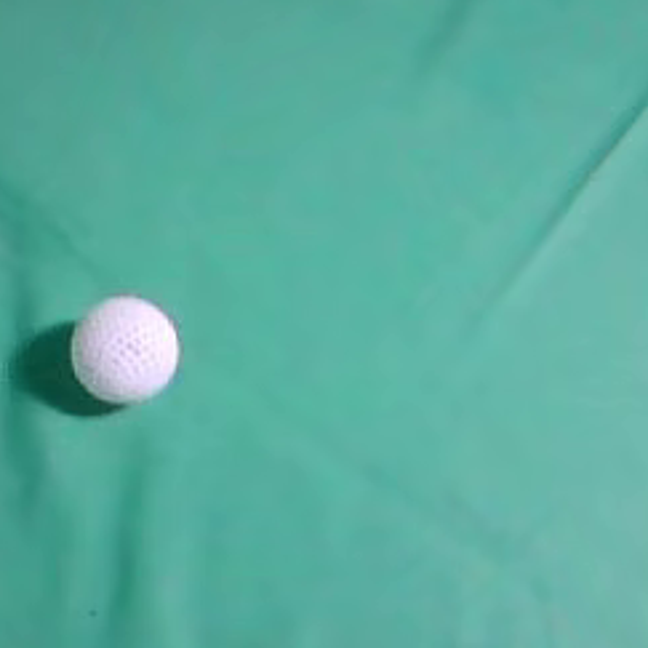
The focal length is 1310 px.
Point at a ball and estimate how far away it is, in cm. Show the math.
Pixel: (124, 342)
Edge pixels: (125, 297), (125, 404)
Span in pixels = 404 - 297 = 107 px
Actual span: about 4.0 cm
Depth = focal length * actual span / span in pixels = 1310 * 4.0 / 107 = 49.0 cm
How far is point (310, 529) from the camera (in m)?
0.488
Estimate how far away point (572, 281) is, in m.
0.522
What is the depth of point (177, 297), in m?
0.526
